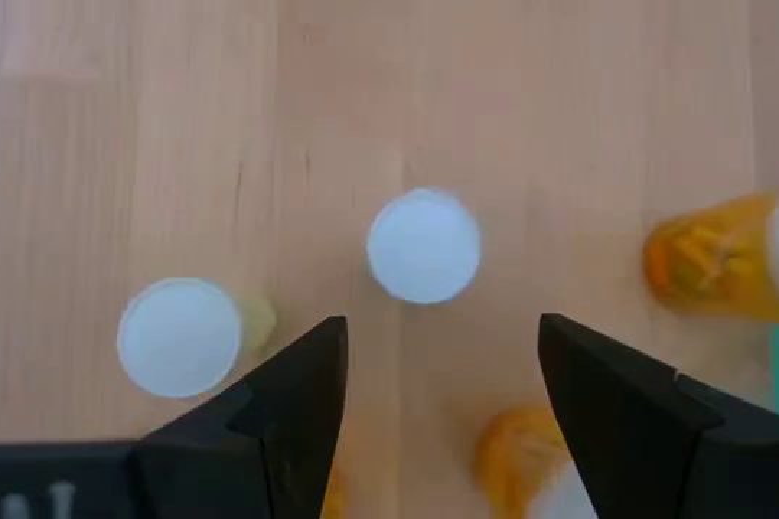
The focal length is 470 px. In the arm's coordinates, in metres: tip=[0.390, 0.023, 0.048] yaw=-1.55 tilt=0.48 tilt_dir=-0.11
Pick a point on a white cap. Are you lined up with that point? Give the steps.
White cap: at (179, 332)
Spot straight below the gripper: (424, 331)
Error right in the image ≈ -0.062 m
Error up in the image ≈ 0.001 m
Image right, in the arm's axes = (cos(yaw), sin(yaw)) = (cos(-1.55), sin(-1.55)) = (0.021, -1.000)
Image up, in the arm's axes = (-sin(yaw), cos(yaw)) = (1.000, 0.021)
Move = error right * image right + error up * image up = -0.062 * (0.021, -1.000) + 0.001 * (1.000, 0.021) = (0.000, 0.062) m
Target = tip + move = (0.390, 0.023) + (0.000, 0.062) = (0.390, 0.085) m
Distance to move = sqrt(0.000^2 + 0.062^2) = 0.062 m
Lined up (within 0.02 m)? 0.062 >= 0.02, so no
